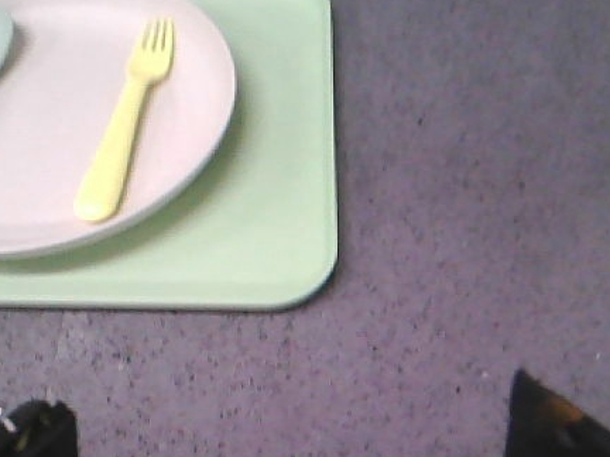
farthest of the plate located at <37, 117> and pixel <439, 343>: The plate located at <37, 117>
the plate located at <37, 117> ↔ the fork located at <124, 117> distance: 5.3 cm
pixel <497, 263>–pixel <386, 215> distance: 6.1 cm
